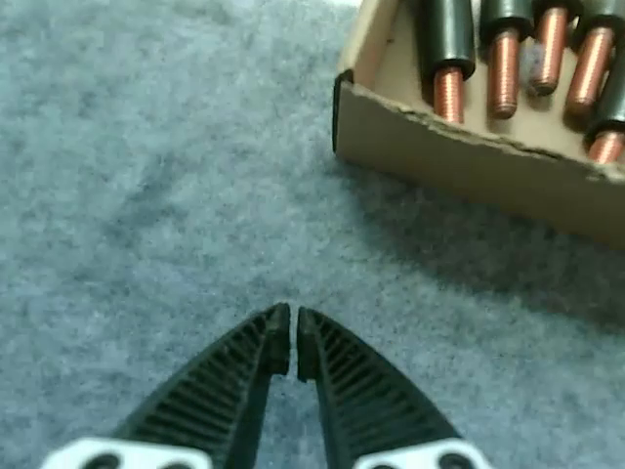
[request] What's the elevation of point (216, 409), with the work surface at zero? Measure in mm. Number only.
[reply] 55
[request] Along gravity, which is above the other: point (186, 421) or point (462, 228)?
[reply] point (186, 421)
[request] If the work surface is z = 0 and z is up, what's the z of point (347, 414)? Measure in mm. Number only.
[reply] 55
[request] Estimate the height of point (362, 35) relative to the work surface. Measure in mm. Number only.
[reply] 52
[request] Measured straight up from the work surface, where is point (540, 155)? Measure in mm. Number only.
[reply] 49
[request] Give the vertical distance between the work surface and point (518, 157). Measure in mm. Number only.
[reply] 46
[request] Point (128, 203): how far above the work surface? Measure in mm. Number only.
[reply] 0
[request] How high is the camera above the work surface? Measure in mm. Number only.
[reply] 147
